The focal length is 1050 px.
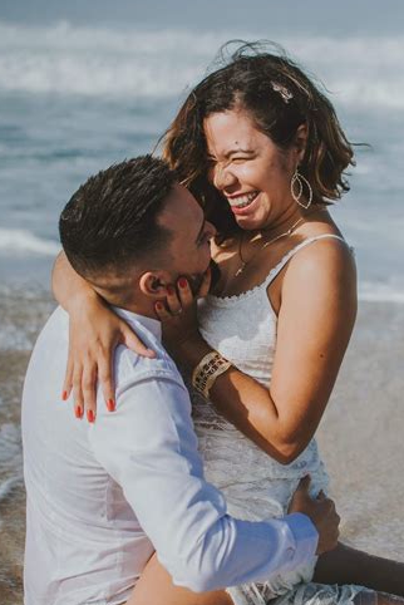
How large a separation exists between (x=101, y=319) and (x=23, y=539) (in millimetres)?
1650

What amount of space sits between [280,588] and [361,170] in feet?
37.7

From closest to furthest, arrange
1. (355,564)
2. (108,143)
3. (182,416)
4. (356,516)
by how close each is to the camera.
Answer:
1. (182,416)
2. (355,564)
3. (356,516)
4. (108,143)

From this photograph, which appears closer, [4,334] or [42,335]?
[42,335]

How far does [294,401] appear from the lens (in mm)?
2834

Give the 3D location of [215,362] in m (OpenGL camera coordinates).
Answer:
(0.04, -0.17, -2.97)

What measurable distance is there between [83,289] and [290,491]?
2.78 feet

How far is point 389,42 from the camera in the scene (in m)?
28.6

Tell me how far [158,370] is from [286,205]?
97cm

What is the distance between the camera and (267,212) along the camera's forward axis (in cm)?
327

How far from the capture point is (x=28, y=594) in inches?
120

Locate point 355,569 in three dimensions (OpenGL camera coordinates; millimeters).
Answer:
(519, -900, -3513)

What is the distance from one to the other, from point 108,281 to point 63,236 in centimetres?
16

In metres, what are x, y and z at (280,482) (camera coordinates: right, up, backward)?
(0.23, -0.52, -3.00)

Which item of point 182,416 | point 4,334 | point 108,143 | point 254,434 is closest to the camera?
point 182,416

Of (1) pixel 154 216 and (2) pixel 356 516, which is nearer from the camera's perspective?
(1) pixel 154 216

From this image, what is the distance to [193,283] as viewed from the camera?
2871 mm

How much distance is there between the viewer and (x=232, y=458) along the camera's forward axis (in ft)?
9.86

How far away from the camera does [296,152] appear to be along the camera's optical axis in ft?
10.8

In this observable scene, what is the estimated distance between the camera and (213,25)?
3263cm

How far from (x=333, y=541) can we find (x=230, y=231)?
43.5 inches

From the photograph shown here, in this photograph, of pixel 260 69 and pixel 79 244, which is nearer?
pixel 79 244

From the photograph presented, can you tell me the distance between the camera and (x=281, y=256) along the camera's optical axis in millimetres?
3099
